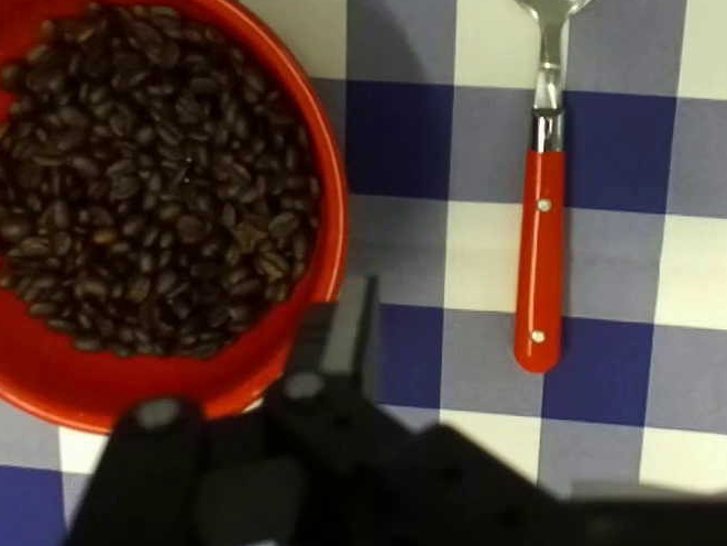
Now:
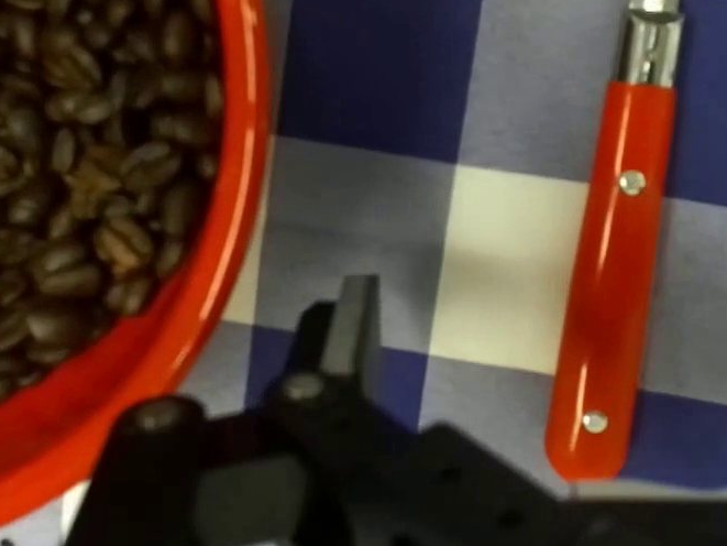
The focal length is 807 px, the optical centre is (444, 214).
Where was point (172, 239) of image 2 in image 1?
[298, 261]
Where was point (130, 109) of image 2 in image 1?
[269, 195]
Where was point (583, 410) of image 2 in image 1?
[532, 330]
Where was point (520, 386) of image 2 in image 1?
[497, 321]
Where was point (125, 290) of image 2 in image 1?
[275, 289]
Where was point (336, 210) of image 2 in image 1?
[382, 232]
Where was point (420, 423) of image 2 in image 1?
[443, 347]
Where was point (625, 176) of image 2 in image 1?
[541, 201]
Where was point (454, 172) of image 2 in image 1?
[449, 205]
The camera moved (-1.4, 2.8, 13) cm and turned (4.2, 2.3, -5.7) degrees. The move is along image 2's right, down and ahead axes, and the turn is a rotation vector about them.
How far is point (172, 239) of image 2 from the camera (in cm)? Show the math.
Match in image 1: (298, 261)
Lens distortion: small
Corrected for the turn = (298, 261) rotated by (-4.2, -2.3, 5.7) degrees = (256, 305)
Parallax in x = 256 − 172 = 84 px
Pixels from centre = 256 − 444 = -188 px
Depth = (focal length × move right − pixels from centre × move ahead) / parallax = (807 × (-1.4) − (-188) × 13) / 84 = (-1129.8 − (-2444)) / 84 = 1314.2 / 84 = 15.6 cm
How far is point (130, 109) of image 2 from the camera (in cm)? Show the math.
Match in image 1: (269, 195)
Lens distortion: small
Corrected for the turn = (269, 195) rotated by (-4.2, -2.3, 5.7) degrees = (235, 235)
Parallax in y = 235 − 109 = 126 px
Pixels from centre = 235 − 214 = 21 px
Depth = (focal length × move down − pixels from centre × move ahead) / parallax = (807 × 2.8 − 21 × 13) / 126 = (2259.6 − 273) / 126 = 1986.6 / 126 = 15.8 cm
